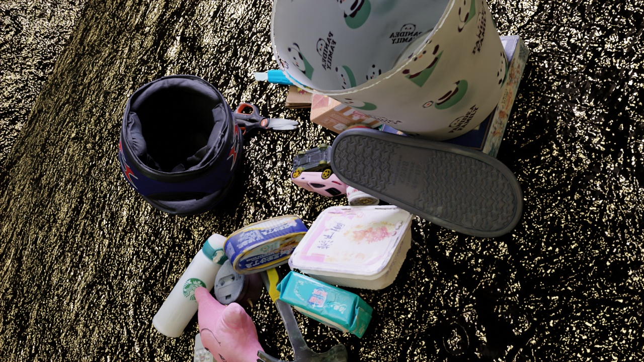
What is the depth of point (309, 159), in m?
0.830
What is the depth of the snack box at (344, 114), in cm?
78.5
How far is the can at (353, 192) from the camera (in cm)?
75.9
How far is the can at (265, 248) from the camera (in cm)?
78.4
